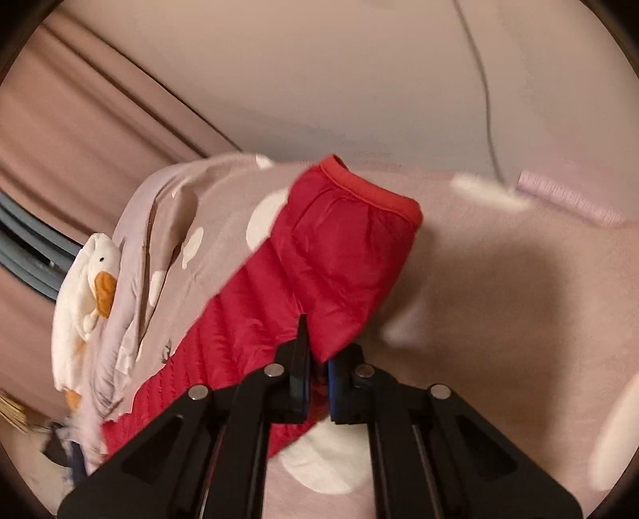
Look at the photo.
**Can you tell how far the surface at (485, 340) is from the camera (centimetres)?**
Approx. 8.7cm

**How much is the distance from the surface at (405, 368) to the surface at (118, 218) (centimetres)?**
Approx. 130.9cm

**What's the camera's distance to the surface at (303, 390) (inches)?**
Approx. 2.8in

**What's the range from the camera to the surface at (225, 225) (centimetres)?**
Approx. 27.4cm

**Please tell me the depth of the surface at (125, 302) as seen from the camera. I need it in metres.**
Approx. 0.359m

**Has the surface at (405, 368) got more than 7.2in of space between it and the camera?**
No

